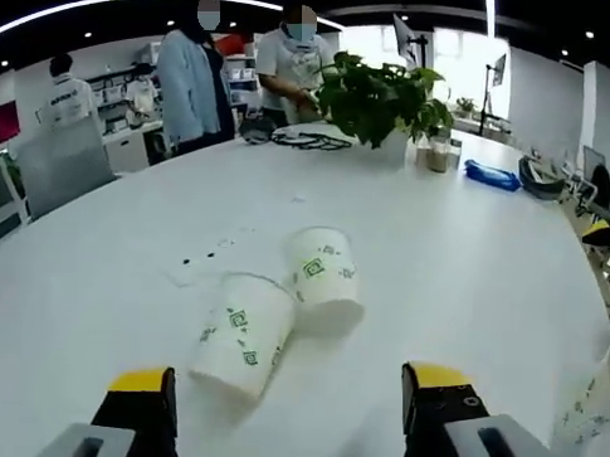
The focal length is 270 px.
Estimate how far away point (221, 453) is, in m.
0.140
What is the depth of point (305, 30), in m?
1.165
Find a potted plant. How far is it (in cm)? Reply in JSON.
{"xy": [385, 106], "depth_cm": 54.2}
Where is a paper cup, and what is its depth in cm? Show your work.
Position in the image: (250, 320)
Edges: (208, 318), (282, 348)
Size in pixels = sqrt((282 - 208)^2 + (348 - 318)^2) = 80 px
Physical size ≈ 5.7 cm
Depth = focal length * physical size / size in pixels = 270 * 5.7 / 80 = 19.2 cm
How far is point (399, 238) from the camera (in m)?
0.359
